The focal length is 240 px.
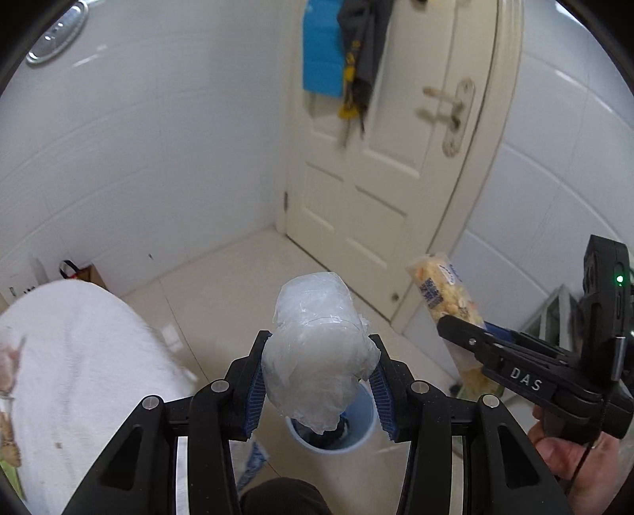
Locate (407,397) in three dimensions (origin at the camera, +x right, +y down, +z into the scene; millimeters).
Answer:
(29, 41, 66)

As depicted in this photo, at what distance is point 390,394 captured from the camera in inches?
2.81

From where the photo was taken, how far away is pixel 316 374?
84 mm

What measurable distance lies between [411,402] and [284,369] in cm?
4.7

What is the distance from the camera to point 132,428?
0.147ft

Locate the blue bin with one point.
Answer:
[359, 434]

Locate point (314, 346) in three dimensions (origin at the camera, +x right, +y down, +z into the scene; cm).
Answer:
(0.0, 2.7, 8.3)

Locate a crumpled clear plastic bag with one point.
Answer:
[317,353]

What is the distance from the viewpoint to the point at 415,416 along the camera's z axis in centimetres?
6.0

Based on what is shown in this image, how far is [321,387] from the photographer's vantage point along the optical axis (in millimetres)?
85

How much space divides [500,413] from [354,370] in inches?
2.17

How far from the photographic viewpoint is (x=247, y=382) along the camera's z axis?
74 millimetres

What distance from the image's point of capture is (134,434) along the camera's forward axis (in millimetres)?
44

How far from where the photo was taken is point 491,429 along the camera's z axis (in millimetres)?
44
